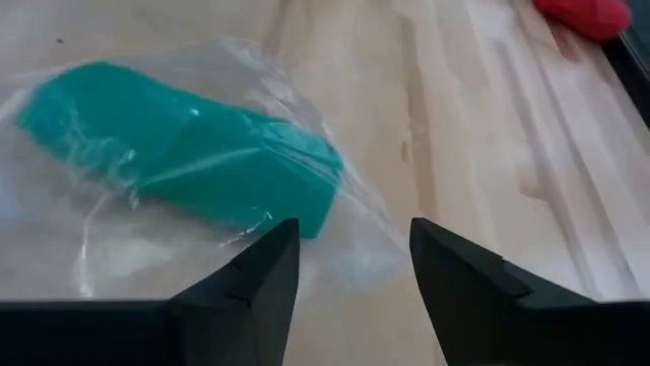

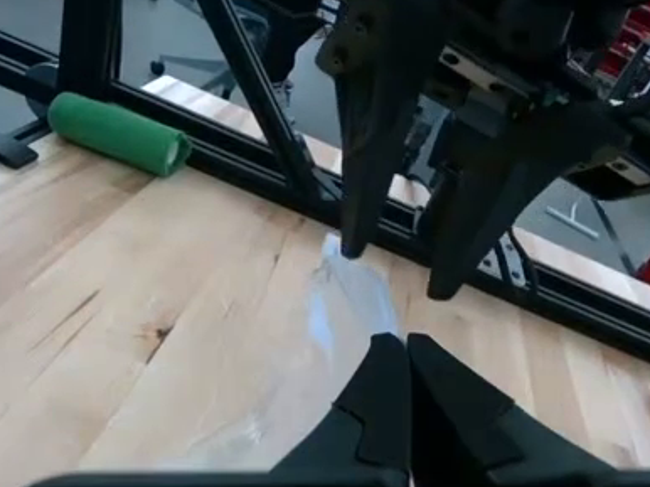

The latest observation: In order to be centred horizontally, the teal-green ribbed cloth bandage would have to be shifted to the right.
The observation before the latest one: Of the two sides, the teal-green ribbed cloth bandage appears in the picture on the left.
